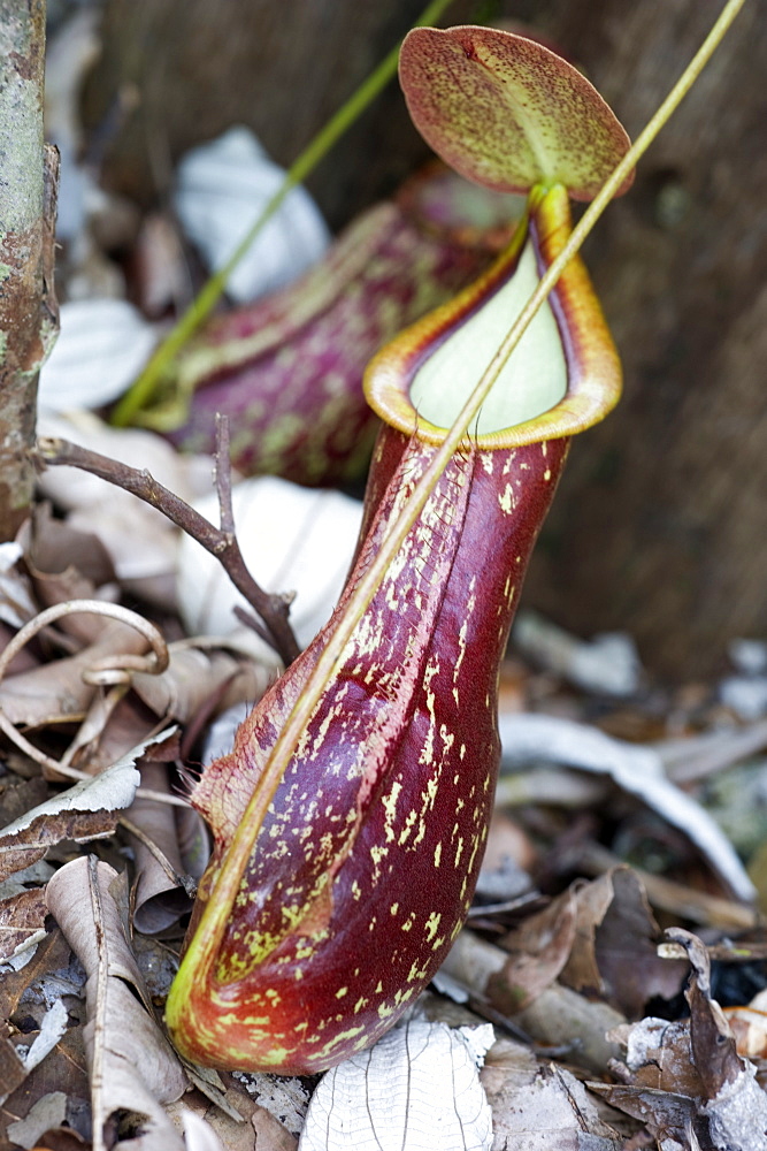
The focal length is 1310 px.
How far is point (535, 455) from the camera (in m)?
0.21
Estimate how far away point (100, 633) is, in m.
0.25
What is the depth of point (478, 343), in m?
0.24
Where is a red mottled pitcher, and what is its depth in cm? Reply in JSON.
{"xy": [394, 690], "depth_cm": 20.1}
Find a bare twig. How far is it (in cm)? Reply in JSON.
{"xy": [190, 525], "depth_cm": 21.4}
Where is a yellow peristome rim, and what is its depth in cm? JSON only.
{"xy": [570, 325], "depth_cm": 23.2}
